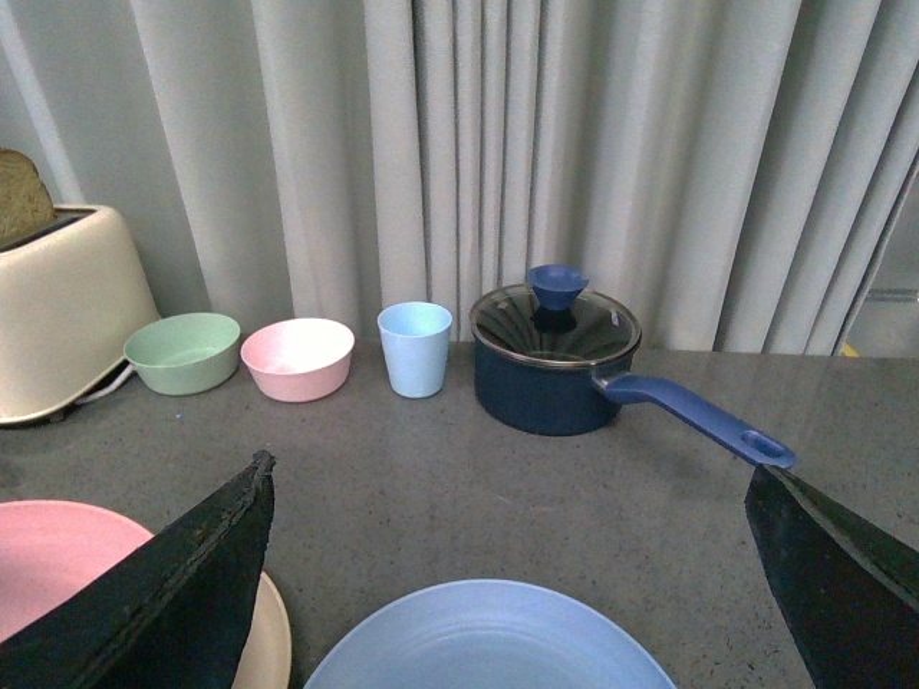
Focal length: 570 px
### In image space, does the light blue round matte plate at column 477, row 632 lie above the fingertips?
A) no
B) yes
A

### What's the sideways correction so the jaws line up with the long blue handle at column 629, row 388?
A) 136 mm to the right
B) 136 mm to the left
A

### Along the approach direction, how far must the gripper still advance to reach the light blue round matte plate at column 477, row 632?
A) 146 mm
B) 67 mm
A

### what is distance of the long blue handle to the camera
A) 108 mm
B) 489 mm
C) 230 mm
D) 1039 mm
B

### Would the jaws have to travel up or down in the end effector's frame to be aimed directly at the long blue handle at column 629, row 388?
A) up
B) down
B

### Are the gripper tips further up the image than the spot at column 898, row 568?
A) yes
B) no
A

